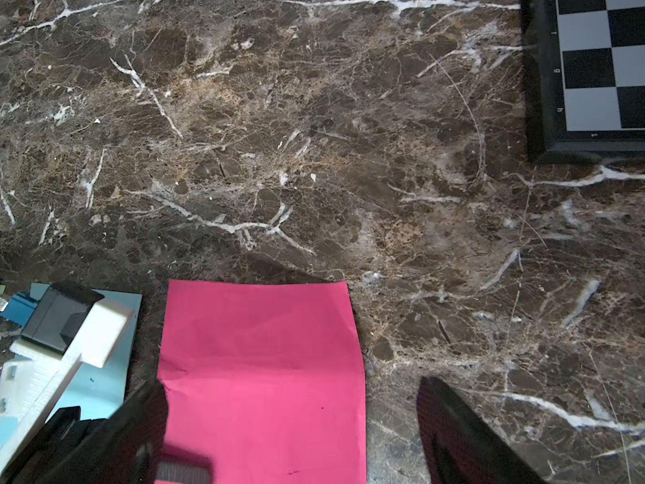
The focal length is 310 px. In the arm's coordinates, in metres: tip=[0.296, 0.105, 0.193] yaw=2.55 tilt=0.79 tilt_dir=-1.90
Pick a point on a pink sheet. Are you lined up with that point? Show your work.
Pink sheet: pixel (260, 364)
Spot straight below the gripper: (342, 343)
Offset right in the picture ≈ -0.067 m
Offset up in the picture ≈ -0.016 m
Picture right, in the arm's axes = (cos(yaw), sin(yaw)) = (cos(2.55), sin(2.55)) = (-0.830, 0.558)
Picture up, in the arm's axes = (-sin(yaw), cos(yaw)) = (-0.558, -0.830)
Move = offset right · picture right + offset up · picture up = -0.067 · (-0.830, 0.558) + (-0.016) · (-0.558, -0.830) = (0.065, -0.024) m
New position = tip + move = (0.296, 0.105) + (0.065, -0.024) = (0.361, 0.081) m
Distance to move = √(0.065² + (-0.024)²) = 0.069 m
Lined up (within 0.02 m)? 0.069 ≥ 0.02, so no
